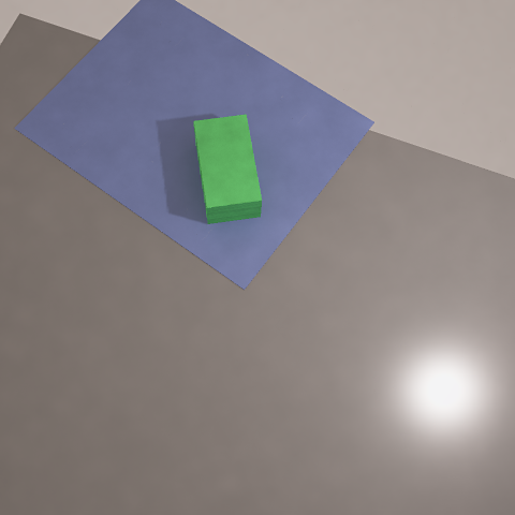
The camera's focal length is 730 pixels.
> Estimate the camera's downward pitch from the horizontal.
69°
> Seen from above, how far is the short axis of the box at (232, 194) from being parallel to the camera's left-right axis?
14°
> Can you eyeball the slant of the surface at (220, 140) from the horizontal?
0°
